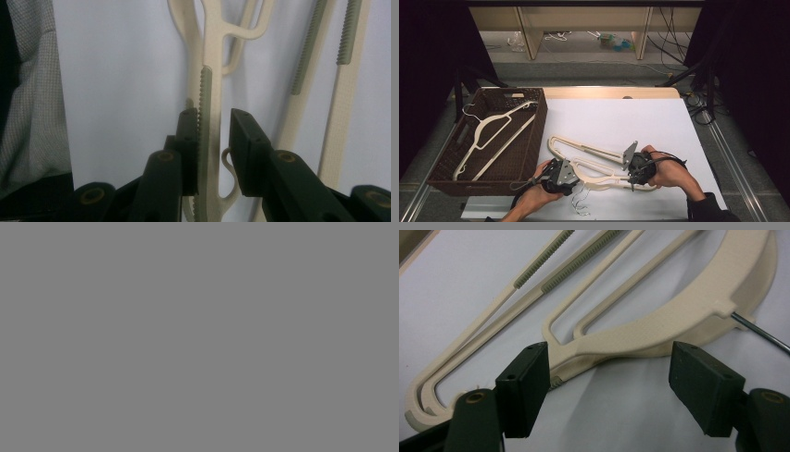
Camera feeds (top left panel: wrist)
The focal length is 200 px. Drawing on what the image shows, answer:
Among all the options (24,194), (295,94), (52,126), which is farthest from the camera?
(24,194)

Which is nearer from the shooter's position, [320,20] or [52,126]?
[320,20]

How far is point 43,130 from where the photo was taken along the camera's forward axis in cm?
19.4

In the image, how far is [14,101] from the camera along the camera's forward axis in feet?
0.649

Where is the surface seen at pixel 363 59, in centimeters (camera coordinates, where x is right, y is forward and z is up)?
(13.1, 15.3, 4.0)

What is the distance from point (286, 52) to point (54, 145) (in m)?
0.233

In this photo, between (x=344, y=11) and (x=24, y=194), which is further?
(x=24, y=194)

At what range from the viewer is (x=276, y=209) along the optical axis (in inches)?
2.52

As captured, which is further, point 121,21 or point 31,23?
point 31,23

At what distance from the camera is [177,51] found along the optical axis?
5.89 inches

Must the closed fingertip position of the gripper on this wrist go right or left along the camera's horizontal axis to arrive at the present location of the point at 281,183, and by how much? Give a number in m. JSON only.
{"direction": "right", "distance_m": 0.017}

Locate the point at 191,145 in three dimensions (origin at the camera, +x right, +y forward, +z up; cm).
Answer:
(-0.1, 7.2, -1.2)

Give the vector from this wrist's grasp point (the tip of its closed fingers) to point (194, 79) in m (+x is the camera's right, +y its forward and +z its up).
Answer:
(-0.009, 0.034, 0.032)

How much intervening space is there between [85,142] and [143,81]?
64 millimetres

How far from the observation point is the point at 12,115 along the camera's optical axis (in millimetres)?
197

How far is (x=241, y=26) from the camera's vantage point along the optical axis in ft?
0.481

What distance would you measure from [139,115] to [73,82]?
5.5cm

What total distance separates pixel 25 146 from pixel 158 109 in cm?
17.1

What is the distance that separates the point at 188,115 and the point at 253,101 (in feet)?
0.254

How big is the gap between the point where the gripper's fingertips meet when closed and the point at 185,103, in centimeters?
4.2

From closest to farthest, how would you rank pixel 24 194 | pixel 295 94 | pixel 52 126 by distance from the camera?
1. pixel 295 94
2. pixel 52 126
3. pixel 24 194

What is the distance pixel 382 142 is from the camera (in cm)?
15.5

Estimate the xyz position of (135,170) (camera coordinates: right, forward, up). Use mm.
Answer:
(-45, 152, -45)

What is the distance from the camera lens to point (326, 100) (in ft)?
0.504

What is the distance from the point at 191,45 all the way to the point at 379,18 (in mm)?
146

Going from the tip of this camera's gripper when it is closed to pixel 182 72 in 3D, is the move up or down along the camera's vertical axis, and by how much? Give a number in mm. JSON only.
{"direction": "up", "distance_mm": 37}

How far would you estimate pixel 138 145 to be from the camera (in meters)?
0.151
